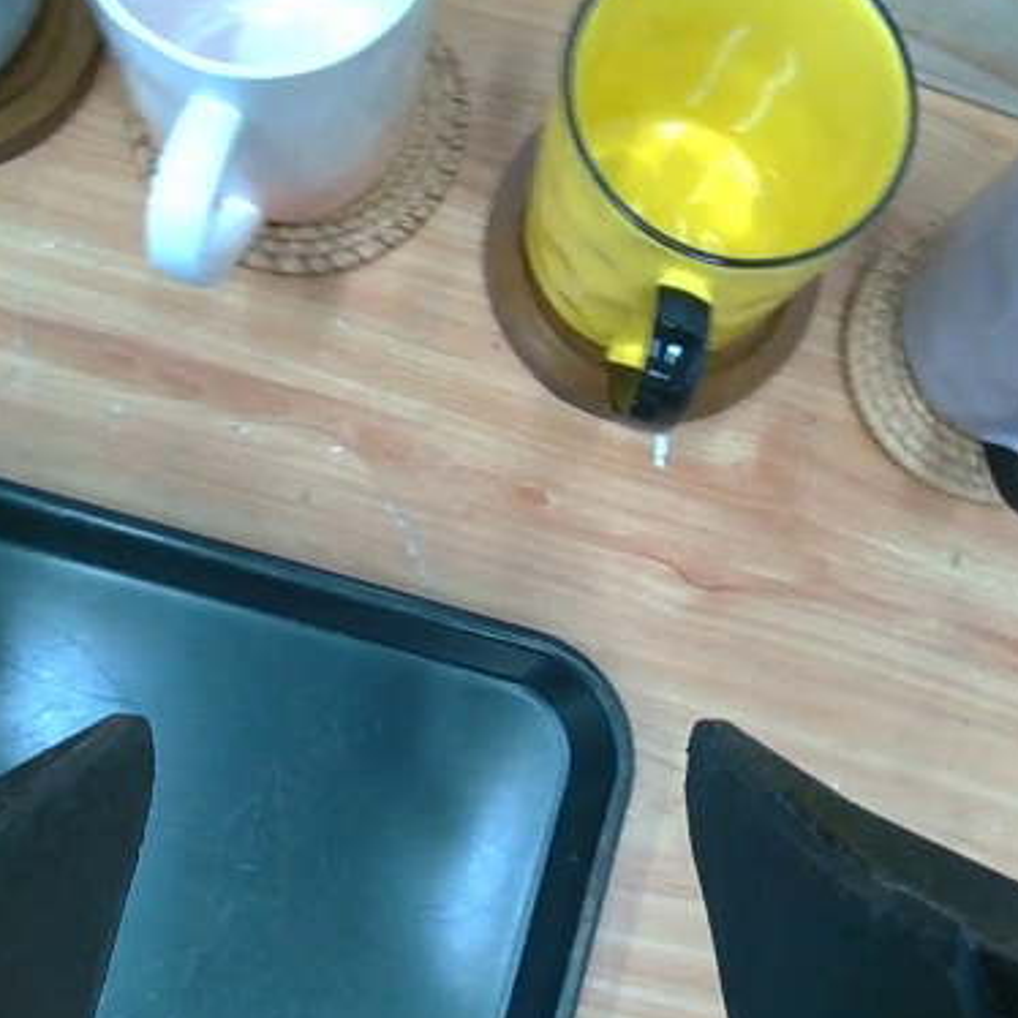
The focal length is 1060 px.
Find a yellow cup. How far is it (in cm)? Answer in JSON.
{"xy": [730, 121], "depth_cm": 31.4}
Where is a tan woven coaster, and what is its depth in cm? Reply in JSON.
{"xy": [393, 210], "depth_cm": 33.5}
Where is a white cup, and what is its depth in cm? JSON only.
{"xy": [278, 74], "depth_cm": 24.3}
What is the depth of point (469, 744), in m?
0.327
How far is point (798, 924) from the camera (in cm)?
10.2
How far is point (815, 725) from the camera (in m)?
0.339
